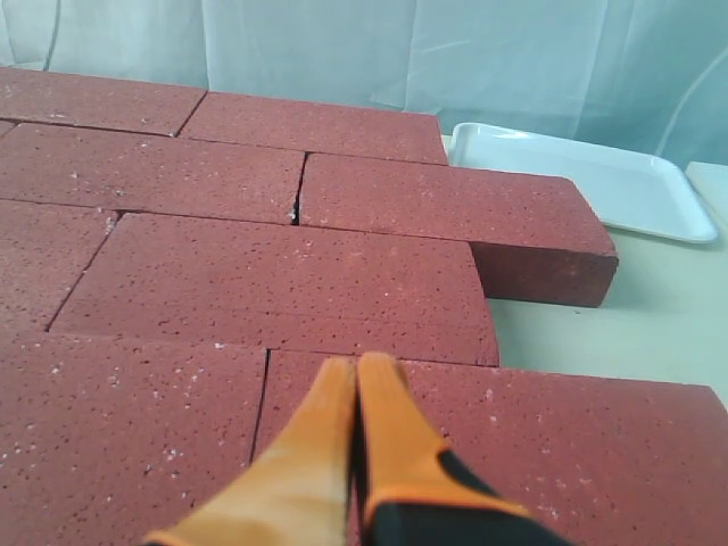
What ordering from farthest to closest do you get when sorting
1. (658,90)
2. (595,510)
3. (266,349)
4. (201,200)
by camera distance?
(658,90) → (201,200) → (266,349) → (595,510)

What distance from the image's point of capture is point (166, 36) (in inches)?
26.62

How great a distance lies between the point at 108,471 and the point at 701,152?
2.472 feet

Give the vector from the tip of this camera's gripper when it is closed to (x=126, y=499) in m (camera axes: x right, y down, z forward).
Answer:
(-0.091, 0.067, 0.101)

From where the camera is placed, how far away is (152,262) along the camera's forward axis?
342 mm

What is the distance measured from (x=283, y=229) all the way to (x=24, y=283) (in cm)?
15.5

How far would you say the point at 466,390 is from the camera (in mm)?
283

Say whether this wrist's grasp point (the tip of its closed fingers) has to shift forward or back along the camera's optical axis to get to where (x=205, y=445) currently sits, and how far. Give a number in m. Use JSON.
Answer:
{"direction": "forward", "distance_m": 0.123}

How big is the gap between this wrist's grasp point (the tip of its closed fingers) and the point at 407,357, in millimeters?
183

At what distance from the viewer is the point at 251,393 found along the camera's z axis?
267mm

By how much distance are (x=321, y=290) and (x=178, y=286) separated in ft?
0.273

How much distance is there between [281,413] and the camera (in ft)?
0.858

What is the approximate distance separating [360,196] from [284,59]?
0.322 metres

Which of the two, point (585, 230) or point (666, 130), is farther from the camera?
point (666, 130)

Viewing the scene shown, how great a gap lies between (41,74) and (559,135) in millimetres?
592

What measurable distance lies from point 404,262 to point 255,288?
0.326ft

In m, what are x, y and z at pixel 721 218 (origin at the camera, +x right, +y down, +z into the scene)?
(0.361, -0.029, 0.568)

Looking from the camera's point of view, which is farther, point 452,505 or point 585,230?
point 585,230

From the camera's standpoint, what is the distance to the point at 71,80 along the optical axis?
565 millimetres

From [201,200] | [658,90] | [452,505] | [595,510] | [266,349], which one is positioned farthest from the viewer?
[658,90]

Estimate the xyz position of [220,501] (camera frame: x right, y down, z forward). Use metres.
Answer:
(-0.017, 0.030, 0.067)

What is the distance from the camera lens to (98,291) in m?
0.315

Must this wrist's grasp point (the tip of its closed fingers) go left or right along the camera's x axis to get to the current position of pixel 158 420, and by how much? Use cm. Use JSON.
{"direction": "left", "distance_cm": 9.0}

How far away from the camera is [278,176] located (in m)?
0.447

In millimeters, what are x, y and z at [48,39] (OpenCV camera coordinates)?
(-383, -255, 691)

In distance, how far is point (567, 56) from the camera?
25.88 inches

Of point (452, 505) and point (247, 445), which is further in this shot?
point (247, 445)
